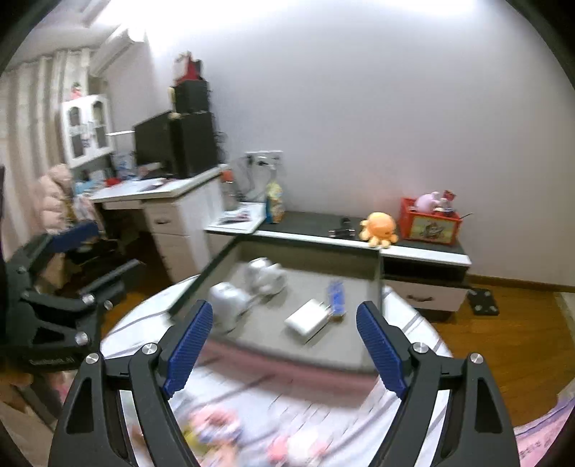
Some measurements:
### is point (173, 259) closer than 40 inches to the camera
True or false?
False

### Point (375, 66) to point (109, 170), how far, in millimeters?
About 2506 millimeters, straight-line.

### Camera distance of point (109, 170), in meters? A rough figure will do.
1.72 meters, roughly.

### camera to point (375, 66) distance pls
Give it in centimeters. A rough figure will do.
That's 79 centimeters.

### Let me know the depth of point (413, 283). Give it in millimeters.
Estimated at 945 millimeters.

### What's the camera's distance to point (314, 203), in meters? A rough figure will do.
It's about 1.34 meters away.

